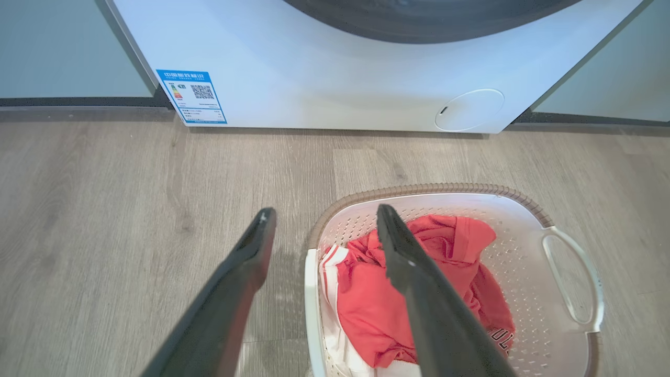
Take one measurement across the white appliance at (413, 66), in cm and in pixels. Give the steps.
Physical size ~ 58.8 cm
Edge pixels: (150, 66), (572, 66)
Size in the image = 572 - 150 = 422 px
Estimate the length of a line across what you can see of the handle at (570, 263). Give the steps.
Physical size ~ 11.1 cm
Edge pixels: (554, 226), (599, 331)
Size in the image = sqrt((599 - 554)**2 + (331 - 226)**2) = 114 px
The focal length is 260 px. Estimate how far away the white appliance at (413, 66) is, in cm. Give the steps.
Distance = focal length * physical size / size in the image = 260 * 58.8 / 422 = 36.2 cm
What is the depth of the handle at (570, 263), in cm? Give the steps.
Distance = focal length * physical size / size in the image = 260 * 11.1 / 114 = 25.3 cm
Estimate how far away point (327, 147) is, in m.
0.488
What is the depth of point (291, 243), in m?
0.402
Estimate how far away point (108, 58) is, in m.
0.315
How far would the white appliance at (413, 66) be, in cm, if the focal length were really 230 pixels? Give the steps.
Distance = focal length * physical size / size in the image = 230 * 58.8 / 422 = 32.0 cm
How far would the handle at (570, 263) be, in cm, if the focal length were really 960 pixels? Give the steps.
Distance = focal length * physical size / size in the image = 960 * 11.1 / 114 = 93.5 cm
